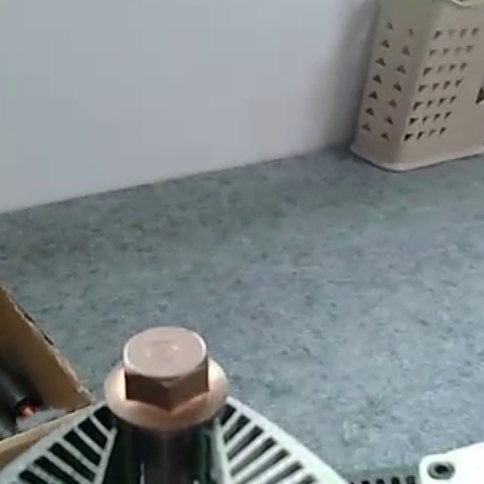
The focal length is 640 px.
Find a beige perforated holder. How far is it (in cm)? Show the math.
Pixel: (444, 68)
Endpoints: (428, 163), (456, 2)
Size in pixels = sqrt((456 - 428)^2 + (163 - 2)^2) = 163 px
Actual size: about 14.8 cm
Depth = focal length * actual size / size in pixels = 640 * 14.8 / 163 = 58.1 cm
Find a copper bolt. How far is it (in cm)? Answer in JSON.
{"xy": [166, 375], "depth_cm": 10.9}
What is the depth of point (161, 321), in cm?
40.6
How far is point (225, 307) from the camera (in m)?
0.422
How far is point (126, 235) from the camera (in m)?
0.490
